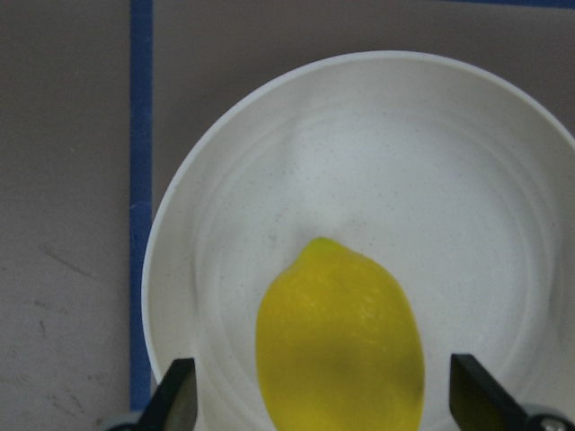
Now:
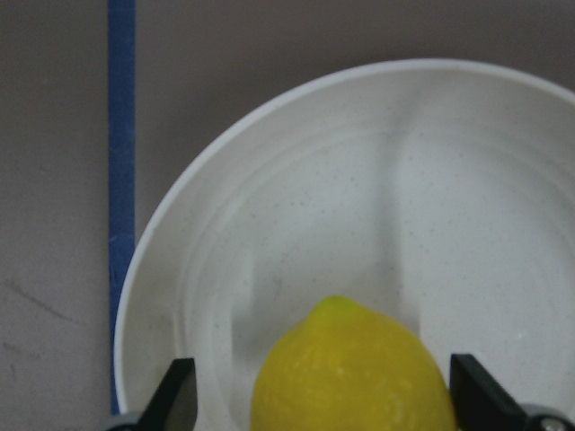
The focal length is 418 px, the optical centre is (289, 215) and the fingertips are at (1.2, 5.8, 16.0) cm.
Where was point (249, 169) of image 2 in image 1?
[248, 143]
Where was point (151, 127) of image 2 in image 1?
[166, 111]
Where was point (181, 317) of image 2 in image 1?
[192, 269]
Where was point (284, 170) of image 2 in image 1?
[276, 144]
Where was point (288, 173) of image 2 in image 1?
[280, 147]
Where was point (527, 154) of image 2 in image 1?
[468, 128]
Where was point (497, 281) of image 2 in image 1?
[450, 233]
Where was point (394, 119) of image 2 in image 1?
[363, 101]
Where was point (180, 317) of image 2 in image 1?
[192, 269]
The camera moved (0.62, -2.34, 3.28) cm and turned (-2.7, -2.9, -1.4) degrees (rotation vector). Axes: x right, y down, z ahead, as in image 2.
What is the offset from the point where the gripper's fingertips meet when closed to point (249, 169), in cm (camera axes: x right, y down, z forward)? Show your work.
Same point in image 1: (248, 143)
Lens distortion: small
Without the rotation = (248, 143) rotated by (2.7, 2.9, 1.4) degrees = (271, 122)
Disparity in y = 122 - 169 = -47 px
Pixels from centre = 122 - 215 = -93 px
Depth = (focal length * move down - pixels from centre * move ahead) / disparity = (418 * (-2.34) - (-93) * 3.28) / (-47) = (-978.12 - (-305.04)) / (-47) = -673.08 / (-47) = 14.3 cm
Right of the camera = (x - centre x) * depth / focal length = (249 - 289) * 14.3 / 418 = -1.4 cm
Down from the camera = (y - centre y) * depth / focal length = (169 - 215) * 14.3 / 418 = -1.6 cm
From the fingertips = (right, down, depth) - fingertips = (-1.4, -1.6, 14.3) - (1.2, 5.8, 16.0) = (-2.6, -7.4, -1.7) cm
Is that point where the fingertips would close? no
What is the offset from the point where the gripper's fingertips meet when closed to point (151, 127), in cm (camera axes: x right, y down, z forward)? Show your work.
Same point in image 1: (166, 111)
Lens distortion: small
Without the rotation = (166, 111) rotated by (2.7, 2.9, 1.4) degrees = (190, 89)
Disparity in x = 190 - 151 = 39 px
Pixels from centre = 190 - 289 = -99 px
Depth = (focal length * move right - pixels from centre * move ahead) / disparity = (418 * 0.62 - (-99) * 3.28) / 39 = (259.16 - (-324.72)) / 39 = 583.88 / 39 = 15.0 cm
Right of the camera = (x - centre x) * depth / focal length = (151 - 289) * 15.0 / 418 = -5.0 cm
Down from the camera = (y - centre y) * depth / focal length = (127 - 215) * 15.0 / 418 = -3.2 cm
From the fingertips = (right, down, depth) - fingertips = (-5.0, -3.2, 15.0) - (1.2, 5.8, 16.0) = (-6.2, -9.0, -1.0) cm
Is that point where the fingertips would close? no
